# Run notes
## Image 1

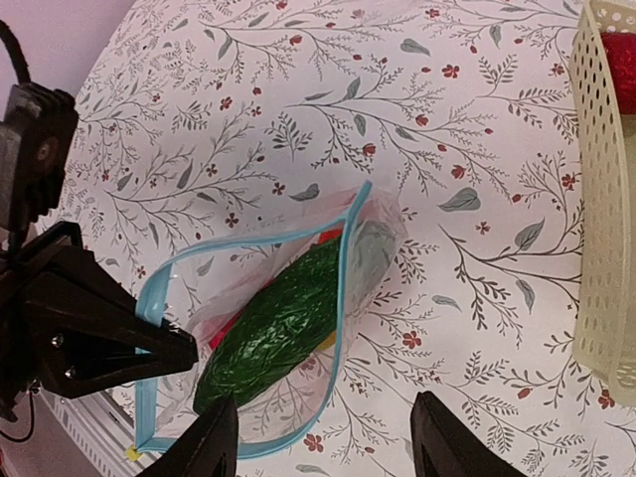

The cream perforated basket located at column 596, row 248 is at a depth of 180 mm.
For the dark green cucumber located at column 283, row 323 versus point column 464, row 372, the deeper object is point column 464, row 372.
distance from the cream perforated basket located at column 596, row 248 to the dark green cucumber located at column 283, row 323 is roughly 214 mm
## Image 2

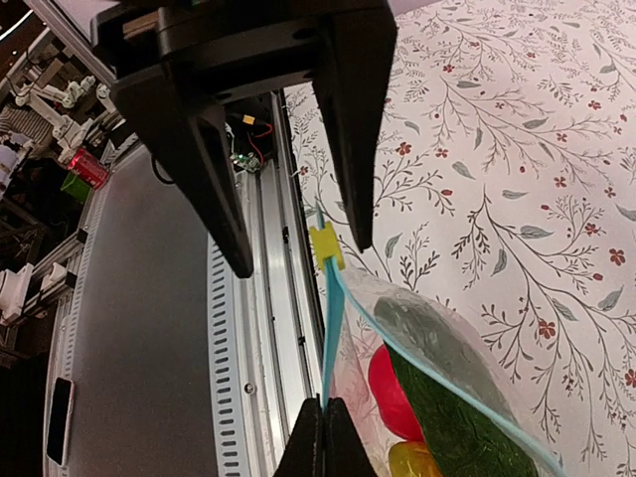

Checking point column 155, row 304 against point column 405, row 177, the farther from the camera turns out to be point column 155, row 304.
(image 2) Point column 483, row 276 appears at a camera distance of 266 mm.
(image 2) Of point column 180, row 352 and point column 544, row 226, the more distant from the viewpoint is point column 180, row 352.
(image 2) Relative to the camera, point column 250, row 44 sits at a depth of 90 mm.
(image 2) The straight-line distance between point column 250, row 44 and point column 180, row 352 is 364 mm.
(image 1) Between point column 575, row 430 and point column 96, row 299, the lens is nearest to point column 96, row 299.
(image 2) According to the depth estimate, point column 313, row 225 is 373 mm from the camera.
